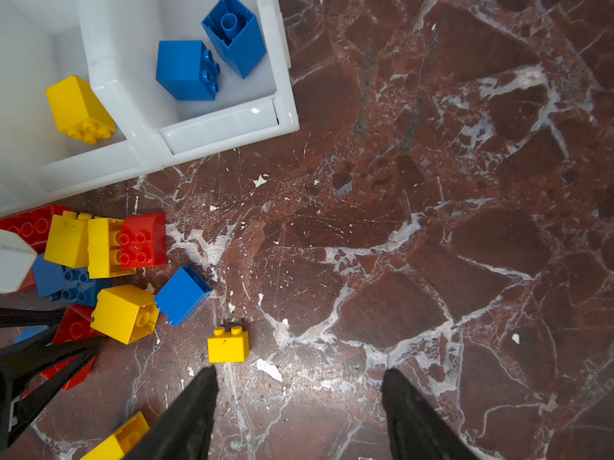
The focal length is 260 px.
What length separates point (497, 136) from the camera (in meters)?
0.221

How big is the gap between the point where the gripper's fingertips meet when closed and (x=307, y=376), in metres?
0.148

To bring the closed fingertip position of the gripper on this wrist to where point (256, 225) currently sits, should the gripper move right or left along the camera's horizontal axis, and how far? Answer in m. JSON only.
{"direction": "left", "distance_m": 0.042}

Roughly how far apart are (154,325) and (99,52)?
0.208m

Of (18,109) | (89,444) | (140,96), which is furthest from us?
(89,444)

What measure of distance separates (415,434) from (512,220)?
209 mm

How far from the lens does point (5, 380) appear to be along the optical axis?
154 millimetres

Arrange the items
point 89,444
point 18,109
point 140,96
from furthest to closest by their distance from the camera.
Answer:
point 89,444 → point 18,109 → point 140,96

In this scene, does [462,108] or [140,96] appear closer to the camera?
[140,96]

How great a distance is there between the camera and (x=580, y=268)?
0.211 metres

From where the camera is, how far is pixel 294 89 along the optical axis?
238 millimetres

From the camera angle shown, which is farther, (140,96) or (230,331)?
(230,331)

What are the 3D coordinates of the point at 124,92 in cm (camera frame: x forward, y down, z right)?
(17.2, -8.8, -12.5)

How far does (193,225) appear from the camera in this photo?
9.49 inches

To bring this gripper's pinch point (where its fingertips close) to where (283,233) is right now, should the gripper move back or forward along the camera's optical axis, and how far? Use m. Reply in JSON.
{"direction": "forward", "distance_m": 0.139}

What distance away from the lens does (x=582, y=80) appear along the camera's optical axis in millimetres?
217

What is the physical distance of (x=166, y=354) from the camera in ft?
0.781

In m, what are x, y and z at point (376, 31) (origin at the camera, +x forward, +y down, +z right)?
(0.234, -0.165, 0.061)

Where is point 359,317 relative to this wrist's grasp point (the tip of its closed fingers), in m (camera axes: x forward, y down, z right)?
(0.130, 0.020, 0.049)

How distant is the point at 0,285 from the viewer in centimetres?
14.5

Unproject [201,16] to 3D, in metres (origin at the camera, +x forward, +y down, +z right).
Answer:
(0.245, -0.191, -0.102)

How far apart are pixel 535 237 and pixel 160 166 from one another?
31.1cm

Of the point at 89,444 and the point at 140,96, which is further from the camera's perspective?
the point at 89,444

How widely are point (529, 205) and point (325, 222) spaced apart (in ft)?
0.538

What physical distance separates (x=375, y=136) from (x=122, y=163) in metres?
0.215

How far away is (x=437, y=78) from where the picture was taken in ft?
0.746

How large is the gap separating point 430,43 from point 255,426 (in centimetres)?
34.9
